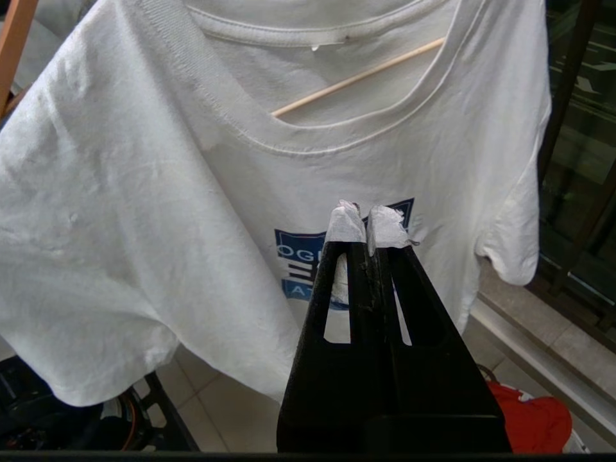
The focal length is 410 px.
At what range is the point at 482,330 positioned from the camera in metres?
1.236

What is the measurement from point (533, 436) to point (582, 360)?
0.275m

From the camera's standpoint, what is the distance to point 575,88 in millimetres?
656

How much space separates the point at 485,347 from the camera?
1231mm

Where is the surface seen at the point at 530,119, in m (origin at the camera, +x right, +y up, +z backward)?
(0.185, 0.093, -0.333)

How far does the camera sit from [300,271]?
1.203 feet

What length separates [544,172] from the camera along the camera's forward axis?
2.712ft

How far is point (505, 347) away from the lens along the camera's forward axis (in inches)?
45.98

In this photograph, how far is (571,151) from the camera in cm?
73.7

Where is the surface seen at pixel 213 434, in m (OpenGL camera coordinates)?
(-0.290, -0.627, -1.284)

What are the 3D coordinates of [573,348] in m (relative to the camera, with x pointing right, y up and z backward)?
(0.629, -0.278, -0.941)

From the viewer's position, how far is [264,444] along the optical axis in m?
1.214

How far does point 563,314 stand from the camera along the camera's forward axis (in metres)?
0.985
